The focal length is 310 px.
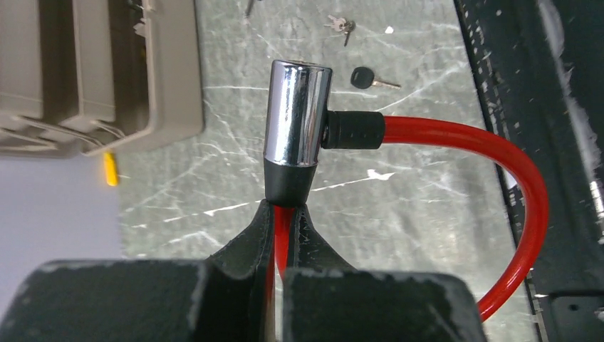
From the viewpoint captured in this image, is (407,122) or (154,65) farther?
(154,65)

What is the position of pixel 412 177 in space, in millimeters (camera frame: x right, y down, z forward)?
(128, 6, 356)

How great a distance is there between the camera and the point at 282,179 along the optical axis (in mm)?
127

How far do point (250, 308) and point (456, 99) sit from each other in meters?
0.35

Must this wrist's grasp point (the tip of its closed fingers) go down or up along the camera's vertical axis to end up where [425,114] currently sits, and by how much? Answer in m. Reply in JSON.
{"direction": "up", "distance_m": 0.084}

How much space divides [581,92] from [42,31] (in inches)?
25.19

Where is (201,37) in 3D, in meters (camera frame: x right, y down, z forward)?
(-0.176, -0.241, 0.543)

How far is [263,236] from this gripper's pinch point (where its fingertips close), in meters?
0.05

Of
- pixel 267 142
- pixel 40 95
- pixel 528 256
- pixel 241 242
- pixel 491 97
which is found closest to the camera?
pixel 241 242

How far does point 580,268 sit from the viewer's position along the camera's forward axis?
0.28m

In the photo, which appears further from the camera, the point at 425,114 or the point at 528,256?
the point at 425,114

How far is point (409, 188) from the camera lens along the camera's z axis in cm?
35.7

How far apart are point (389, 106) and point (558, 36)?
0.545 feet

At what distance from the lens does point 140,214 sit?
0.62 metres

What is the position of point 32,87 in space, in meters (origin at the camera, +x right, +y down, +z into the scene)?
(-0.344, -0.110, 0.389)

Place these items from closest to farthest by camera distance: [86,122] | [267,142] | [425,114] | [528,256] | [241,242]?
1. [241,242]
2. [267,142]
3. [528,256]
4. [425,114]
5. [86,122]

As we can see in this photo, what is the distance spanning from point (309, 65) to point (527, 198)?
0.15 metres

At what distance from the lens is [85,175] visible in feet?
2.09

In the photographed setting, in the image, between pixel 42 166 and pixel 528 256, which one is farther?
pixel 42 166

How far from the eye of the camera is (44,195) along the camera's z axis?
0.57 m

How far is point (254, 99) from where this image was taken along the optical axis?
47.8 cm

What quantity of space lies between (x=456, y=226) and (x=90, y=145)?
55.7cm

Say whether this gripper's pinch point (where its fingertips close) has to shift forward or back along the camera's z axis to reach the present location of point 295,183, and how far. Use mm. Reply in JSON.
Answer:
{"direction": "back", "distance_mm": 22}

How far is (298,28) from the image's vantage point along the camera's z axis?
0.44m

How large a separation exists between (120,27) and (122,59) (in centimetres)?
5.0

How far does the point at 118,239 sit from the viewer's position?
2.181 feet

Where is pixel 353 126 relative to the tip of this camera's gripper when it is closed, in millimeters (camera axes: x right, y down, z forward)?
(28, -37, -23)
